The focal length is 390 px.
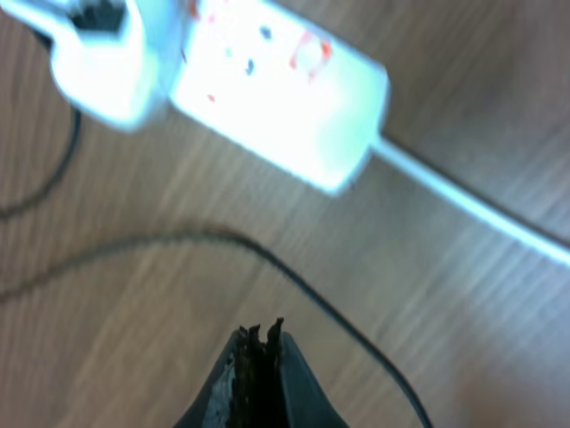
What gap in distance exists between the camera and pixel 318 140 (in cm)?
19.6

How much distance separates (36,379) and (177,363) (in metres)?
0.138

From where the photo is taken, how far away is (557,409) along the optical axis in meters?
0.262

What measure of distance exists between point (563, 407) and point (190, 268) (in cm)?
26.5

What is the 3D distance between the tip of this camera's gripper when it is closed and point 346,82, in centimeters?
13.5

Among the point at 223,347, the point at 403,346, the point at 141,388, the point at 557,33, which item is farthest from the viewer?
the point at 141,388

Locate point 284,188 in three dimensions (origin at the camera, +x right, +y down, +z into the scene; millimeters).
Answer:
(-1, -15, 232)

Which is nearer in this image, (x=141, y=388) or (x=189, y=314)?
(x=189, y=314)

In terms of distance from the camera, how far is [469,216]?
0.224 meters

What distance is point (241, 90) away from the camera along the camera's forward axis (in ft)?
0.626

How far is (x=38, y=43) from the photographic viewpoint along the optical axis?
0.721 feet

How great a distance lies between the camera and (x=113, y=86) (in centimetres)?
16.9

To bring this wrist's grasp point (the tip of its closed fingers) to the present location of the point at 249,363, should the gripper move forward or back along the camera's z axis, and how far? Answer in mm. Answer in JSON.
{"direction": "back", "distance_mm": 19}

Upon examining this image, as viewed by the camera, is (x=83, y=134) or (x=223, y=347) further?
(x=223, y=347)

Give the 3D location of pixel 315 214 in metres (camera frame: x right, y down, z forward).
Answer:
(0.018, 0.000, 0.236)

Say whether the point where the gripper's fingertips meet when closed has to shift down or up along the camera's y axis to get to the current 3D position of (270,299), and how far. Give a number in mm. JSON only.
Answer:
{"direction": "down", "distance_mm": 23}

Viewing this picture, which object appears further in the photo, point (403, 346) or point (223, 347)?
point (223, 347)

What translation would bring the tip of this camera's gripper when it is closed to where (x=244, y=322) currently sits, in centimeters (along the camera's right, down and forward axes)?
(-2.5, 4.2, 17.6)

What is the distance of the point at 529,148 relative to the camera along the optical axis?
207 millimetres

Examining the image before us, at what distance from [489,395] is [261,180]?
0.212 metres

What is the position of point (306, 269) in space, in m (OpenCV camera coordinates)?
(0.014, 0.036, 0.250)

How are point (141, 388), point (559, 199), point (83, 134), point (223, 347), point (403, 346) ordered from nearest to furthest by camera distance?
point (559, 199) → point (83, 134) → point (403, 346) → point (223, 347) → point (141, 388)

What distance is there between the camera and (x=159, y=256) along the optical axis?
10.25 inches

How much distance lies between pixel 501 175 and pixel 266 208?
0.133 metres

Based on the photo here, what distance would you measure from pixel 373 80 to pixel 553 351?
0.677ft

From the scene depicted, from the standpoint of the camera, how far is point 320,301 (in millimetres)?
257

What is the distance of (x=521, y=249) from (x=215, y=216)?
183mm
